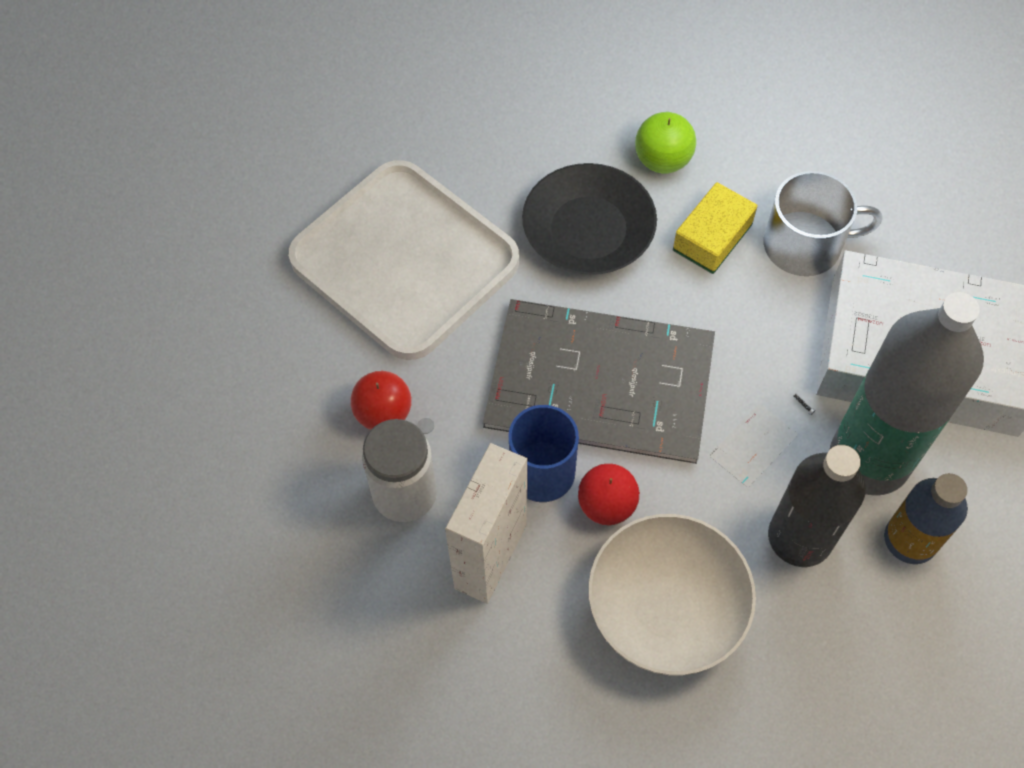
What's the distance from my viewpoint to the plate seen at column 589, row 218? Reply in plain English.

Somewhere near 1.47 m.

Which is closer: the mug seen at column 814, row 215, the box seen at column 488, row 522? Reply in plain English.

Closer: the box

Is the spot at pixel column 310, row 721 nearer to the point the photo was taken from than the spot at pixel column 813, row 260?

Yes.

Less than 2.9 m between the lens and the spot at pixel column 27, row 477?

Yes.

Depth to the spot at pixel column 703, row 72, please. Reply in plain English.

Maybe 1.58 m.

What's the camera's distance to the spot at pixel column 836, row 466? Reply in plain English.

It's 1.12 m away.

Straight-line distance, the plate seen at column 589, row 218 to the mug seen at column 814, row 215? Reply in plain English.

Roughly 0.27 m in a straight line.

